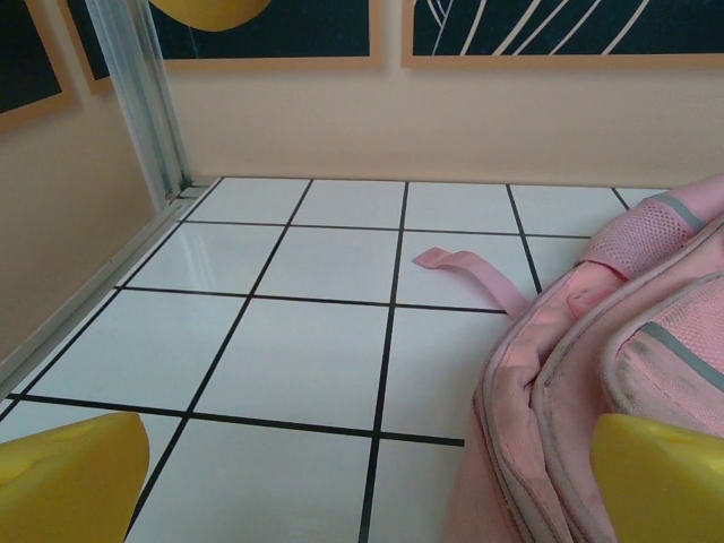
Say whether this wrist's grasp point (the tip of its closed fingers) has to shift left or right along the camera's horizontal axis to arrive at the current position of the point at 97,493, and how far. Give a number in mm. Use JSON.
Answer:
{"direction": "left", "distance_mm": 48}

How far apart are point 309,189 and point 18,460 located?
0.40 m

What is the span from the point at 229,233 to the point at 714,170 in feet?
1.57

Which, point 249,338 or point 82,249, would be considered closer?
point 249,338

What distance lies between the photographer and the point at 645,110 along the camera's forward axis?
1.398ft

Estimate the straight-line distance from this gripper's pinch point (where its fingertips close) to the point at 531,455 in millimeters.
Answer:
100

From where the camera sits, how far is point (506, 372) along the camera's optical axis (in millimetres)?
194

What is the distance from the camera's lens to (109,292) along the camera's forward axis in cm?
32.4

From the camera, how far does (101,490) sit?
79 mm

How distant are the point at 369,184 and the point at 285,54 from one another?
153 mm

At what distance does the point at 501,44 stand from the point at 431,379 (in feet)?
1.09

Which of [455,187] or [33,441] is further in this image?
[455,187]

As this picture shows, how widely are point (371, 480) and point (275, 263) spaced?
0.19 meters

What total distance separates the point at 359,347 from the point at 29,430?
17.8cm

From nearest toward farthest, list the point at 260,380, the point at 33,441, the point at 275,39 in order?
the point at 33,441, the point at 260,380, the point at 275,39

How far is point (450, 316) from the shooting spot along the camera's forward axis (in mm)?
289

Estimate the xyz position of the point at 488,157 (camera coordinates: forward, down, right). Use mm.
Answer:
(472, -123, 136)

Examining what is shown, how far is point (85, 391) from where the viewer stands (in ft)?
0.81

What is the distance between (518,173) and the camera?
1.561ft

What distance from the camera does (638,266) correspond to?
0.28 meters

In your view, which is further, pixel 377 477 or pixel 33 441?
pixel 377 477

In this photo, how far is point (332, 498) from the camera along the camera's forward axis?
7.66 inches

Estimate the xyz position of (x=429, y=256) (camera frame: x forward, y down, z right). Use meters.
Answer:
(0.345, -0.014, 0.053)

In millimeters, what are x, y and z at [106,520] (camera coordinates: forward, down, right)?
(81, 45, -46)

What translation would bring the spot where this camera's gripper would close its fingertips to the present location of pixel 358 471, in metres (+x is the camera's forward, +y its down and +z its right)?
(0.111, 0.056, -0.002)

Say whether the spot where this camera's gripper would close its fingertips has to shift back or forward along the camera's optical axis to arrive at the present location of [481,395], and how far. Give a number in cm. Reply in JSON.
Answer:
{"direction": "forward", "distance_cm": 9.9}

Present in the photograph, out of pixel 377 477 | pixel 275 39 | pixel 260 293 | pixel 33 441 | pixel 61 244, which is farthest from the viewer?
pixel 275 39
